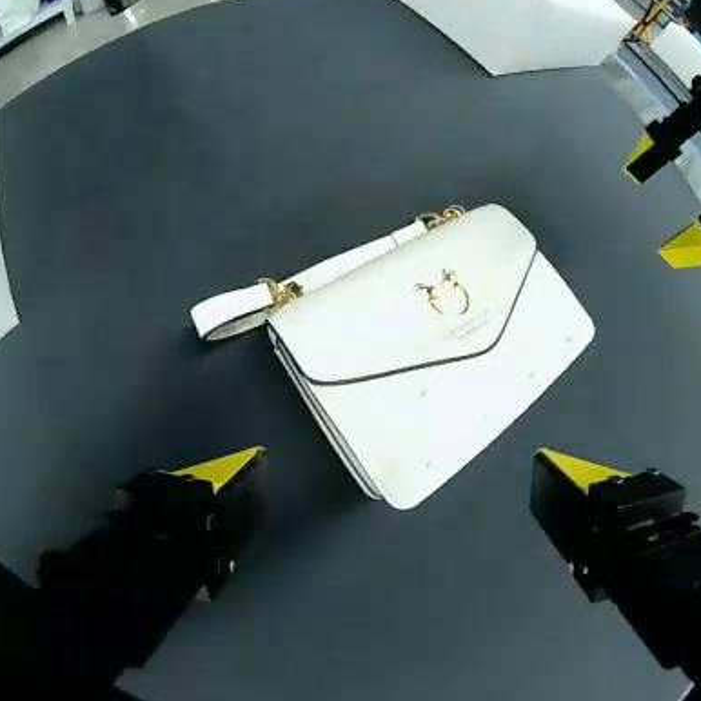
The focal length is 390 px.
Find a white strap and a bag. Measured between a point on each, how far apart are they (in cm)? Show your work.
White strap: pixel (231, 313), depth ≈ 21.7 cm
Bag: pixel (425, 349), depth ≈ 22.7 cm
Gap in the image plane ≈ 11.9 cm
Depth gap = 22.7 − 21.7 = 1.0 cm
Straight-line distance = √(gap in the image plane² + depth gap²) = √(11.9² + 1.0²) = 11.9 cm
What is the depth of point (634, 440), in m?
0.329
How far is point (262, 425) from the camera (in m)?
0.237
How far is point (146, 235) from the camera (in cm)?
24.5
